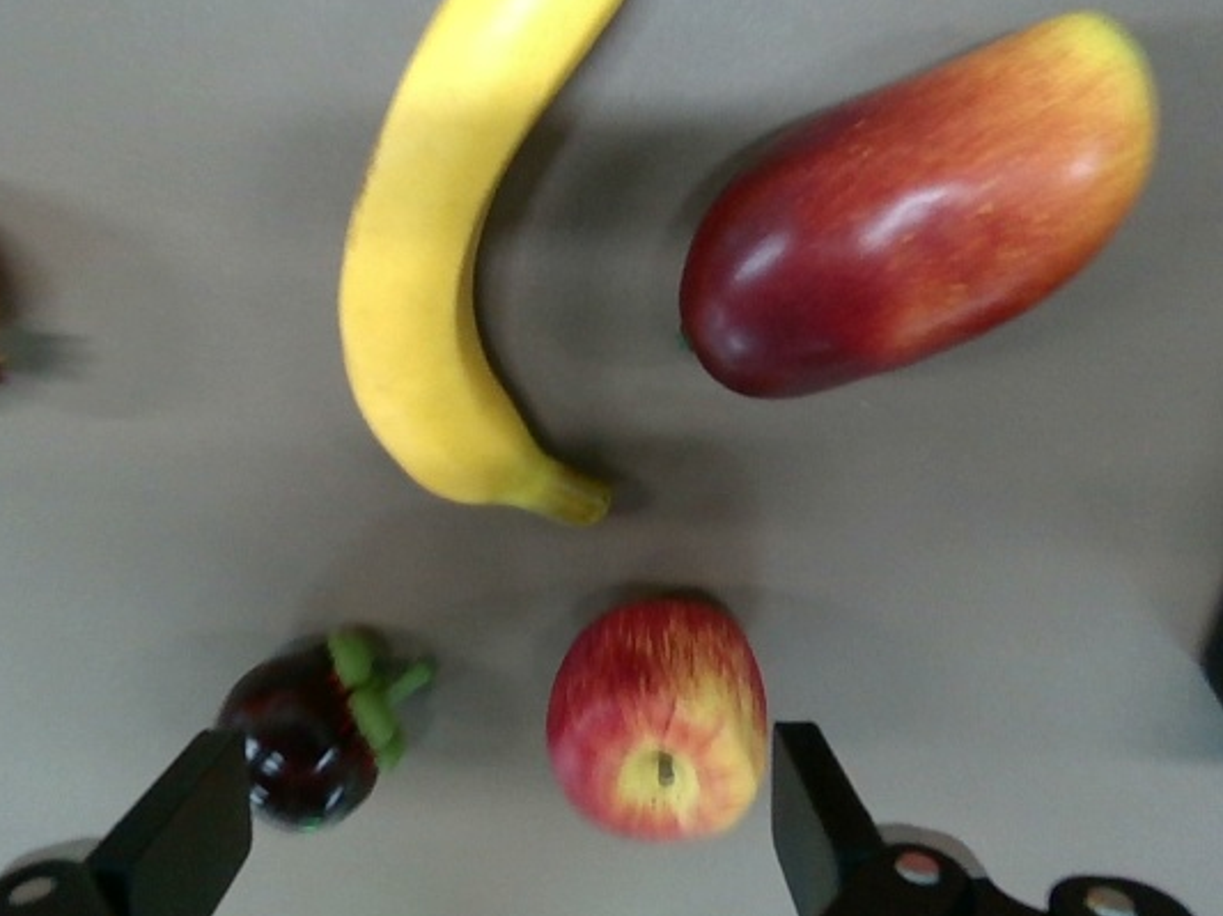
- If this photo were printed on thin paper and viewed from the printed side, on which side would the oval fruit near (921, 203) be: left or right?
(A) left (B) right
- B
- Trimming the picture from its left side, which would disappear sooner: the apple or the oval fruit near (921, 203)?
(A) the oval fruit (B) the apple
- B
- If a push sent the banana sliding away from the apple, which direction would it head from the camera's viewpoint, left or right?
(A) left (B) right
- A
- If the picture were flipped upside down, would the apple be below the oval fruit near (921, 203)?
(A) no (B) yes
- A
